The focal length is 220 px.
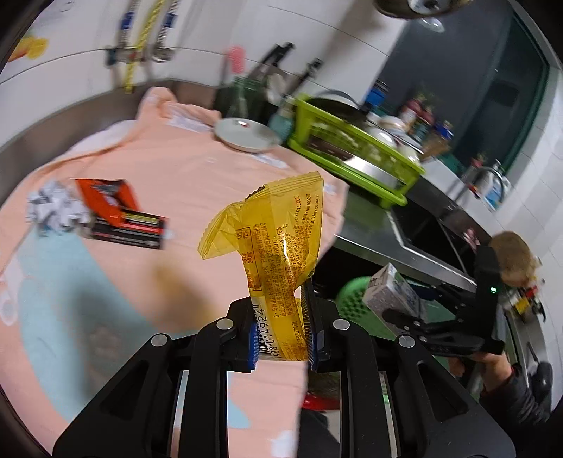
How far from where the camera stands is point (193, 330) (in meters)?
0.197

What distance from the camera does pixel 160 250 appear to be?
0.810 ft

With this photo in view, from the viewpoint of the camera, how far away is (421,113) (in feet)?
2.295

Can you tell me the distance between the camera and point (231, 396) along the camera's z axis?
16.1cm

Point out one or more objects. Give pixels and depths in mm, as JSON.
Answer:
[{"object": "yellow wrapper", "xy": [277, 254], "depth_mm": 91}]

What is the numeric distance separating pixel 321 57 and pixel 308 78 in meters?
0.101

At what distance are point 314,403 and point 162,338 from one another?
21.21 inches

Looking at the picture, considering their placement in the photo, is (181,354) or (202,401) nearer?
(202,401)

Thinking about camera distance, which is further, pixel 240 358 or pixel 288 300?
pixel 288 300

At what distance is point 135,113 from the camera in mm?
411

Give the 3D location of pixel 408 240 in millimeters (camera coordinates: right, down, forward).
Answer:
(369, 38, 563)

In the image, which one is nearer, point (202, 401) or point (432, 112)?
point (202, 401)

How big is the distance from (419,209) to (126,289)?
1.056 m

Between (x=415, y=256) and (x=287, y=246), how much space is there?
1.816ft

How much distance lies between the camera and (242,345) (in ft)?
0.229

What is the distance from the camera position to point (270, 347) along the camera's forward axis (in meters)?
0.091

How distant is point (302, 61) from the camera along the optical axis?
24.34 inches

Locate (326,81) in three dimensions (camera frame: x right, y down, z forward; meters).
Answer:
(0.160, -0.540, 0.659)
